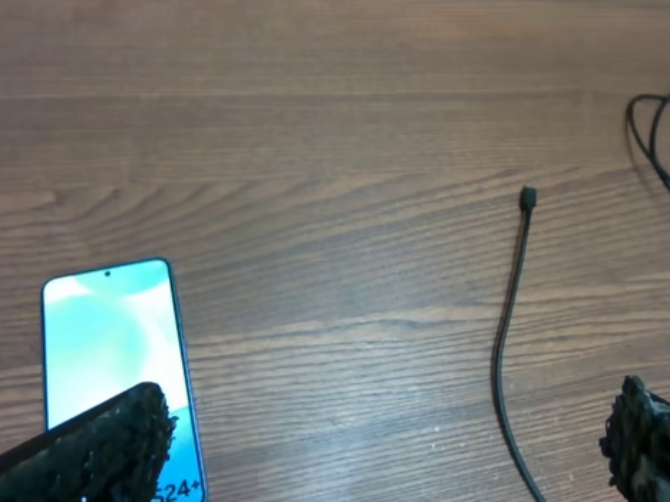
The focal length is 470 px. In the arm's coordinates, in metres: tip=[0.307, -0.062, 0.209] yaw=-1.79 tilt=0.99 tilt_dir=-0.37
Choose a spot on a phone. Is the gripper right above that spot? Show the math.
Phone: pixel (114, 346)
Spot straight below the gripper: (311, 472)
Gap right in the picture ≈ -0.126 m
Gap up in the picture ≈ 0.065 m
Picture right, in the arm's axes = (cos(yaw), sin(yaw)) = (cos(-1.79), sin(-1.79)) = (-0.217, -0.976)
Picture up, in the arm's axes = (-sin(yaw), cos(yaw)) = (0.976, -0.217)
Move = gap right × picture right + gap up × picture up = -0.126 × (-0.217, -0.976) + 0.065 × (0.976, -0.217) = (0.091, 0.109) m
Goal = tip + move = (0.307, -0.062) + (0.091, 0.109) = (0.398, 0.047) m
Length of the move = √(0.091² + 0.109²) = 0.142 m
Lined up (within 0.02 m)? 0.142 ≥ 0.02, so no
